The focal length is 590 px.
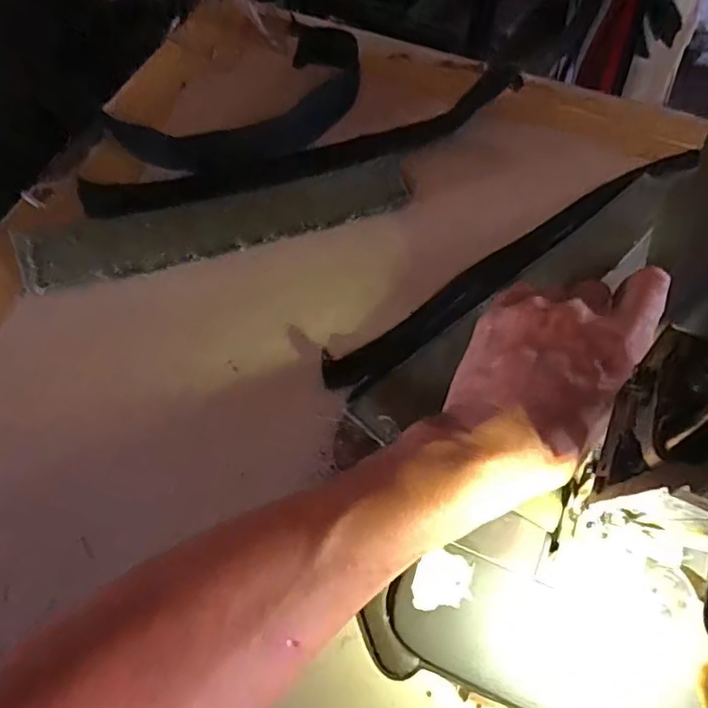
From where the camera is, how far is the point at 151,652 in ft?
0.66

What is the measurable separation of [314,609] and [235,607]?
29mm

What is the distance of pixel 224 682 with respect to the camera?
0.676ft

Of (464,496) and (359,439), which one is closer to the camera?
(464,496)

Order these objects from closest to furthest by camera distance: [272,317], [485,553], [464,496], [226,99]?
[464,496] → [485,553] → [272,317] → [226,99]

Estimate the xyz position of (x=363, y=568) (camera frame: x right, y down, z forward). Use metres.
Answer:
(0.004, 0.083, 0.227)

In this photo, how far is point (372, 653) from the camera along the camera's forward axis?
25.5 cm

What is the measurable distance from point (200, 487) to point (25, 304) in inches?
6.25

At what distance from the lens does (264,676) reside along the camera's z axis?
21.5cm

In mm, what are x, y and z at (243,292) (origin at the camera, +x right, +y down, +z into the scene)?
(-65, -36, 346)

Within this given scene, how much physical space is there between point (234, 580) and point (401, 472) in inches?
3.06

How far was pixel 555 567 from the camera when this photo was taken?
26.9cm

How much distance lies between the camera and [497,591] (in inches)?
10.47

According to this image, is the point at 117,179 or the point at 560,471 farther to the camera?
the point at 117,179

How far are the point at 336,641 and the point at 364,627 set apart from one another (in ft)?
0.04

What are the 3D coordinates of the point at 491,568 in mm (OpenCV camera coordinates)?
(63, 99, 270)

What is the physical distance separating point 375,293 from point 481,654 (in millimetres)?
193

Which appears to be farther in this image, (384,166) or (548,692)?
(384,166)

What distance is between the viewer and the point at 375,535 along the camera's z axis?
229 millimetres

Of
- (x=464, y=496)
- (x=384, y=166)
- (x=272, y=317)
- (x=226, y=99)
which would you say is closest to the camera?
(x=464, y=496)

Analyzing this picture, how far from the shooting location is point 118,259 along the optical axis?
35.1 cm

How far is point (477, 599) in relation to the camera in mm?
265

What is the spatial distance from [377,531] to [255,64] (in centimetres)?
37.4
